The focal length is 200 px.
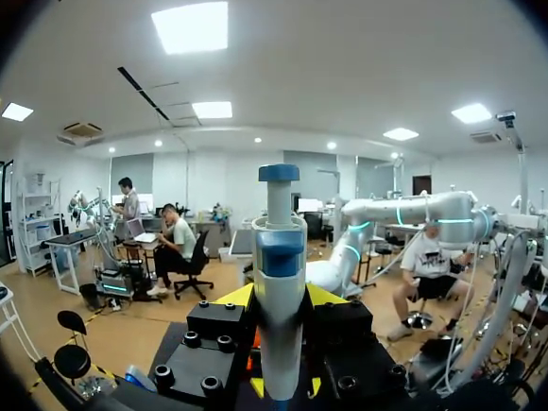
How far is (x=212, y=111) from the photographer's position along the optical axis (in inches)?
108.99

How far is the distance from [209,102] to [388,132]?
3549mm

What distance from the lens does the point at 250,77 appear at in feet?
6.50

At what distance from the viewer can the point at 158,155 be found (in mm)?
4872

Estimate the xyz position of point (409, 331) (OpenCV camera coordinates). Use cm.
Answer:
(127.0, 117.6, 128.1)

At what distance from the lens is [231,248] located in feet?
6.58

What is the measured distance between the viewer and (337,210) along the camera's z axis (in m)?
2.42

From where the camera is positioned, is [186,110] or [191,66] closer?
[191,66]

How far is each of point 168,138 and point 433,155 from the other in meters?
7.29

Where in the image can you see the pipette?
(279, 258)

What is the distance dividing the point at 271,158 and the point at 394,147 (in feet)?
11.09

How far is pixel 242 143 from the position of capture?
4.70 metres

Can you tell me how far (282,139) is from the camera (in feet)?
14.51

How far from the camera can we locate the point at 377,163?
6.14 metres

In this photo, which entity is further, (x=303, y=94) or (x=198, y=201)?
(x=198, y=201)

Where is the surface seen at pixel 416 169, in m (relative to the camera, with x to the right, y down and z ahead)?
(4.970, -1.290, 5.677)

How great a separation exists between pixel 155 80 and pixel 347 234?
8.022 ft

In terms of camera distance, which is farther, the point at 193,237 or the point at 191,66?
the point at 193,237
